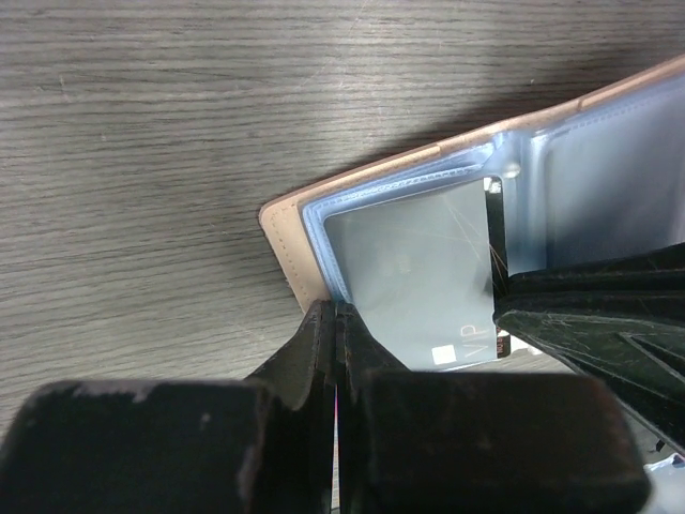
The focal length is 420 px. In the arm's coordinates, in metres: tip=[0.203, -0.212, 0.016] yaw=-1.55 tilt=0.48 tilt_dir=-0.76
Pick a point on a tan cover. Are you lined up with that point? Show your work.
Tan cover: pixel (282, 224)
Where the gripper would land: (329, 302)
Offset right in the picture ≈ -0.015 m
Offset up in the picture ≈ 0.035 m
Picture right, in the arm's axes = (cos(yaw), sin(yaw)) = (cos(-1.55), sin(-1.55)) = (0.021, -1.000)
Picture up, in the arm's axes = (-sin(yaw), cos(yaw)) = (1.000, 0.021)
Move = offset right × picture right + offset up × picture up = -0.015 × (0.021, -1.000) + 0.035 × (1.000, 0.021) = (0.035, 0.016) m
New position = tip + move = (0.203, -0.212) + (0.035, 0.016) = (0.238, -0.196) m
Length of the move = √(0.035² + 0.016²) = 0.038 m
Lined up (within 0.02 m)? 0.038 ≥ 0.02, so no
